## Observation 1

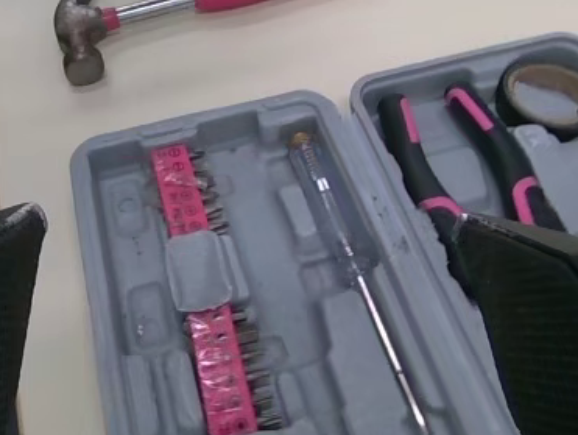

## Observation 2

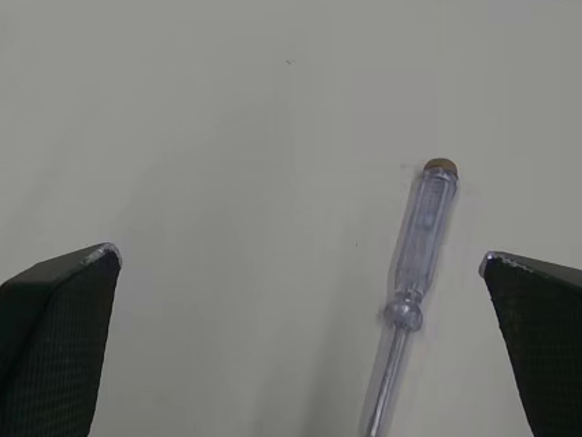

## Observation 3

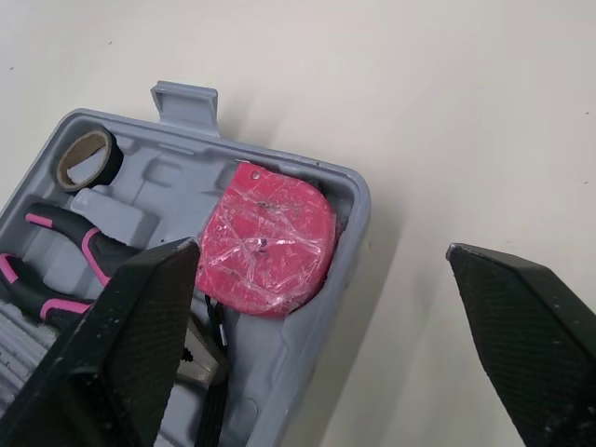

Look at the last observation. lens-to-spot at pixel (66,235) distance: 18.8 cm.
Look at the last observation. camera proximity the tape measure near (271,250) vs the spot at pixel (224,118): The tape measure near (271,250).
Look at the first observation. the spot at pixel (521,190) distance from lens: 25.9 cm.
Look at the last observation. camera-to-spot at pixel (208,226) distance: 15.6 cm.
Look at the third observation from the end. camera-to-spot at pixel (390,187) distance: 25.8 cm.
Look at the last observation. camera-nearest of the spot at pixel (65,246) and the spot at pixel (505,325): The spot at pixel (505,325).
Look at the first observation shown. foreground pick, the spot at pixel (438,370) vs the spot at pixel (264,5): The spot at pixel (438,370).
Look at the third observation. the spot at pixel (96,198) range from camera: 19.1 cm.
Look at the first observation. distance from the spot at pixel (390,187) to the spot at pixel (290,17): 13.1 cm.
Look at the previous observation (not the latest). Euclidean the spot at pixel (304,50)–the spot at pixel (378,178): 7.6 cm.
